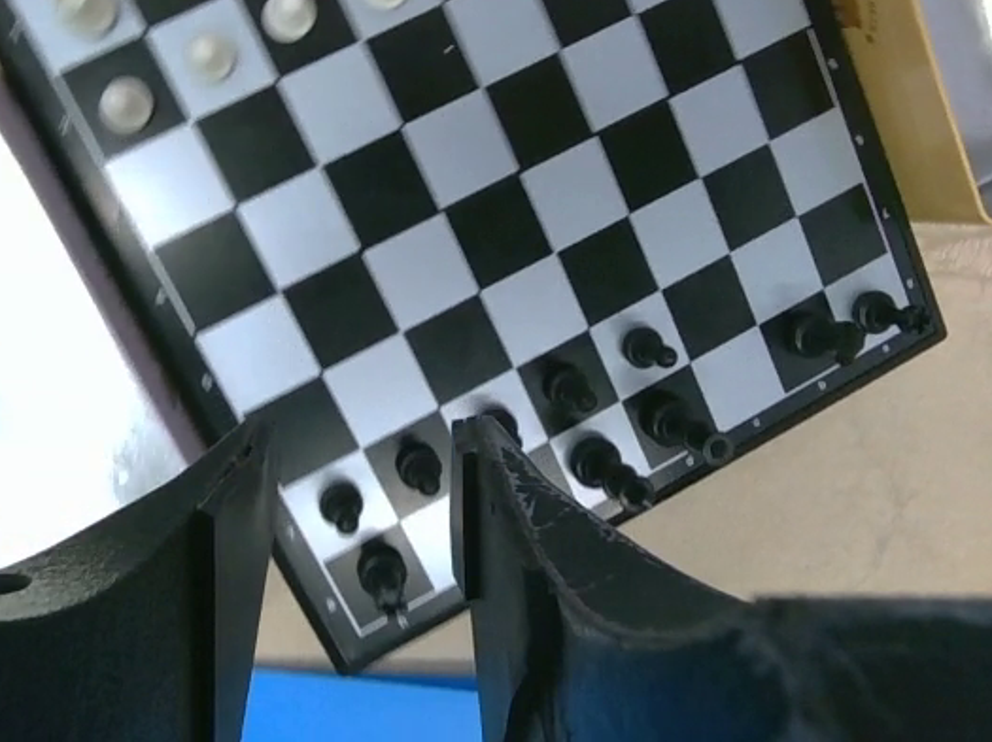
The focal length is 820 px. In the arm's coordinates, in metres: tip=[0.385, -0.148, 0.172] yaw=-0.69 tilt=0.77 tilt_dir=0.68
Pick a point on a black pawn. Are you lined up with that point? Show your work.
Black pawn: pixel (342, 497)
Spot straight below the gripper: (317, 337)
Error right in the picture ~ 0.009 m
Error up in the picture ~ -0.059 m
Picture right, in the arm's axes = (cos(yaw), sin(yaw)) = (cos(-0.69), sin(-0.69)) = (0.771, -0.637)
Picture up, in the arm's axes = (-sin(yaw), cos(yaw)) = (0.637, 0.771)
Move = error right * picture right + error up * picture up = 0.009 * (0.771, -0.637) + (-0.059) * (0.637, 0.771) = (-0.031, -0.051) m
Goal = tip + move = (0.385, -0.148) + (-0.031, -0.051) = (0.354, -0.199) m
Length of the move = sqrt((-0.031)**2 + (-0.051)**2) = 0.060 m
Lined up (within 0.02 m)? 0.060 >= 0.02, so no
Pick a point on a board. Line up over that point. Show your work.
Board: pixel (543, 161)
Spot straight below the gripper: (317, 337)
Error right in the picture ~ 0.081 m
Error up in the picture ~ 0.062 m
Picture right, in the arm's axes = (cos(yaw), sin(yaw)) = (cos(-0.69), sin(-0.69)) = (0.771, -0.637)
Picture up, in the arm's axes = (-sin(yaw), cos(yaw)) = (0.637, 0.771)
Move = error right * picture right + error up * picture up = 0.081 * (0.771, -0.637) + 0.062 * (0.637, 0.771) = (0.102, -0.004) m
Goal = tip + move = (0.385, -0.148) + (0.102, -0.004) = (0.487, -0.152) m
Length of the move = sqrt(0.102**2 + (-0.004)**2) = 0.102 m
Lined up before moving (within 0.02 m)? 0.102 >= 0.02, so no
